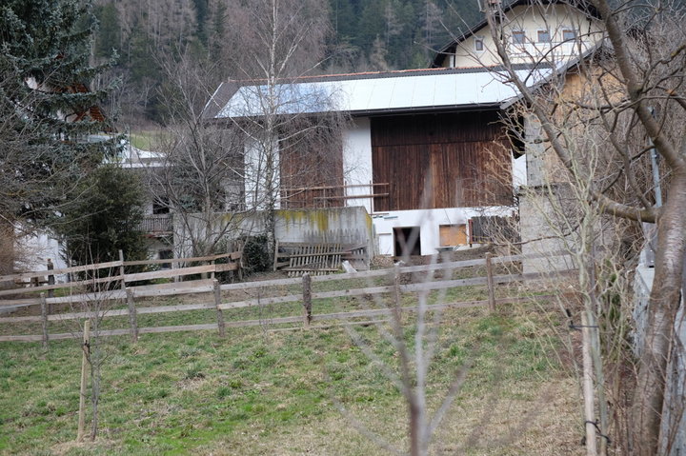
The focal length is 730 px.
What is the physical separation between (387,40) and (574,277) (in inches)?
2004

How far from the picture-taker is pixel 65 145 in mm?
21531

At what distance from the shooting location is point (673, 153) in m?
5.23

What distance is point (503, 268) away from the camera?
15781 millimetres

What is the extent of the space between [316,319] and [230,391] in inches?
154

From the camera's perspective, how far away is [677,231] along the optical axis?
496 cm

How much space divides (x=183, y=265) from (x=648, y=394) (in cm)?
1911

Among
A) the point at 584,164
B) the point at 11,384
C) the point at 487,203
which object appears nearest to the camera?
the point at 584,164

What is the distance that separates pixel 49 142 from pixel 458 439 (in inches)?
683

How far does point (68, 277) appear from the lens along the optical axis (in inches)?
1002

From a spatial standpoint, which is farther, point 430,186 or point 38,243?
point 38,243

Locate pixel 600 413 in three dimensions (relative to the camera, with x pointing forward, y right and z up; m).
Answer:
(4.73, 1.67, -1.21)

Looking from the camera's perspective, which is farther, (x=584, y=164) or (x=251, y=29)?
(x=251, y=29)

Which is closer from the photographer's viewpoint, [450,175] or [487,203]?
[487,203]

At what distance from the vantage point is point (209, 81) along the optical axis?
24.1m

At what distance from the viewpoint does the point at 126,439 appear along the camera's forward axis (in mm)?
8539

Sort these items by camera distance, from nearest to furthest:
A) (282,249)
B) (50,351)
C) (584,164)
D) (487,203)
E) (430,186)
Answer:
(430,186)
(584,164)
(50,351)
(487,203)
(282,249)

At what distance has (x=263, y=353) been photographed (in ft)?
39.5

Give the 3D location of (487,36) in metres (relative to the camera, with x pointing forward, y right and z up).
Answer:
(34.47, 6.83, 9.06)

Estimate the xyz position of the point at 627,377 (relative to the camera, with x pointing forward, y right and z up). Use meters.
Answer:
(6.27, 2.45, -1.29)

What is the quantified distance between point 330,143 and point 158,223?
1242cm

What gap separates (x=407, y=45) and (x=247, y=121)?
33185 millimetres

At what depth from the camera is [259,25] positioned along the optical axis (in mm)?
25000
